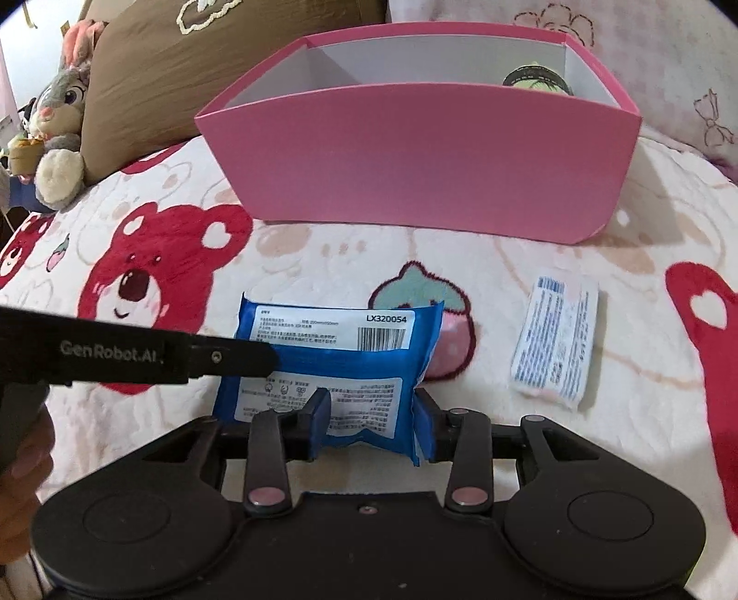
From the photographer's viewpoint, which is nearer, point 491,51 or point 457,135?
point 457,135

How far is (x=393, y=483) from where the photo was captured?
15.7 cm

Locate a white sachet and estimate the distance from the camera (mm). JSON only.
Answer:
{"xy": [555, 342], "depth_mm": 159}

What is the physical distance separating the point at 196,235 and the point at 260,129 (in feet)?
0.494

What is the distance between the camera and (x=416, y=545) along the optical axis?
4.6 cm

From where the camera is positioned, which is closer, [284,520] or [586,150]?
[284,520]

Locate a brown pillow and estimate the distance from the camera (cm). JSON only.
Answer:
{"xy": [185, 60], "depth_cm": 33.5}

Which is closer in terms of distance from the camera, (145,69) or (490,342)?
(490,342)

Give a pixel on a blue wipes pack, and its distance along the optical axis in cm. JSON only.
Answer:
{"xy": [337, 356], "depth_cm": 17.2}

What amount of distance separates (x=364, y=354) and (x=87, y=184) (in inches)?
28.81

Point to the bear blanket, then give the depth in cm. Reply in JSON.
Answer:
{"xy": [185, 222], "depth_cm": 32.0}

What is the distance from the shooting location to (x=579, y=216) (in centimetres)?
18.6

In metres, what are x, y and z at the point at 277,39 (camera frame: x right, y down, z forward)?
(-0.107, -0.341, 0.304)

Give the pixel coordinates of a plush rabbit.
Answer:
[60,120]

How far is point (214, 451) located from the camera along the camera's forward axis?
75 mm

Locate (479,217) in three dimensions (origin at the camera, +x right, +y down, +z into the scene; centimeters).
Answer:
(7.7, -7.0, 21.7)

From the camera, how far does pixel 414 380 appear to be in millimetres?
157

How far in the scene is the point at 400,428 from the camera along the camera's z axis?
151mm

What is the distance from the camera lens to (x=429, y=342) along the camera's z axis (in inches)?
6.42

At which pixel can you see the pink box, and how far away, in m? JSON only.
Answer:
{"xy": [424, 162], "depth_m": 0.191}

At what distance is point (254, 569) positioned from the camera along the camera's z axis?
40mm

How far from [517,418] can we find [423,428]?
0.256 feet

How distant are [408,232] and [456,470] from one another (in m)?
0.204
